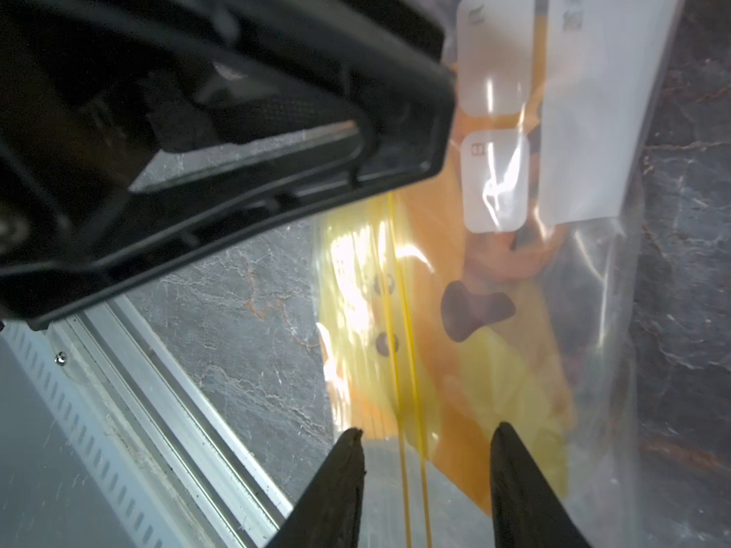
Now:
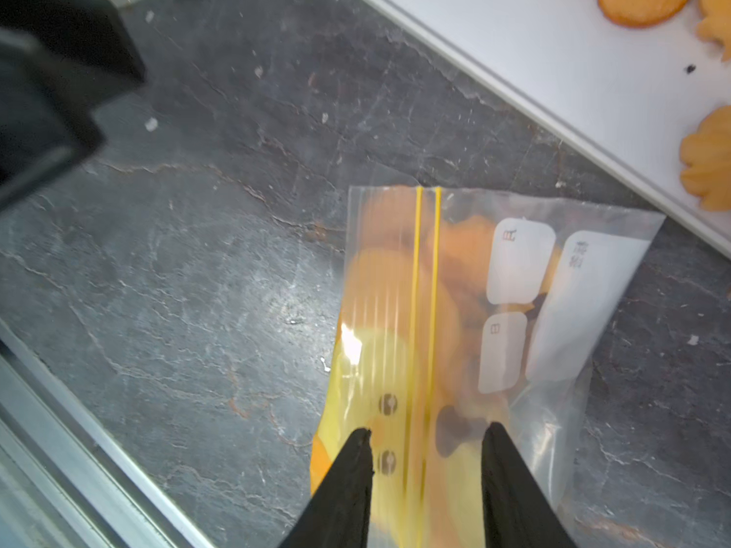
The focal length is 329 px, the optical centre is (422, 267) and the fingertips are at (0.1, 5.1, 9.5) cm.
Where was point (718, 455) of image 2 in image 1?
out of view
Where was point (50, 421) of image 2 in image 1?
[117, 327]
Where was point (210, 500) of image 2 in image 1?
[236, 399]
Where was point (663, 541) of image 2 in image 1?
out of view
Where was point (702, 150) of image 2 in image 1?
out of view
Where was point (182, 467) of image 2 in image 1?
[212, 367]
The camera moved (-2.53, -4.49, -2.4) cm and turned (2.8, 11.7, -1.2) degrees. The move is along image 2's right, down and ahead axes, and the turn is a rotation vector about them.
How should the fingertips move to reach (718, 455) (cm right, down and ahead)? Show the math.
Match in image 1: out of view, so can't triangulate
Estimated depth ~ 14.7 cm
Right of the camera ~ 13.3 cm
Down from the camera ~ 7.9 cm
Offset = (right, down, depth) - fingertips = (13.3, 7.9, 14.7) - (0.1, 5.1, 9.5) = (13.2, 2.8, 5.2) cm
Between the fingers? no
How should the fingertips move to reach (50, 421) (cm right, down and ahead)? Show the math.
Match in image 1: (117, 327)
Lens distortion: small
Corrected for the turn = (117, 327) rotated by (-2.8, -11.7, 1.2) degrees = (-47, 353)
Parallax in x = -47 - 50 = -97 px
Pixels from centre = -47 - 422 = -469 px
Depth = (focal length * move right - pixels from centre * move ahead) / parallax = (329 * (-2.53) - (-469) * (-2.4)) / (-97) = (-832.37 - 1125.6) / (-97) = -1957.97 / (-97) = 20.2 cm
Right of the camera ~ -22.9 cm
Down from the camera ~ 8.9 cm
Offset = (right, down, depth) - fingertips = (-22.9, 8.9, 20.2) - (0.1, 5.1, 9.5) = (-23.0, 3.8, 10.7) cm
Between the fingers? no
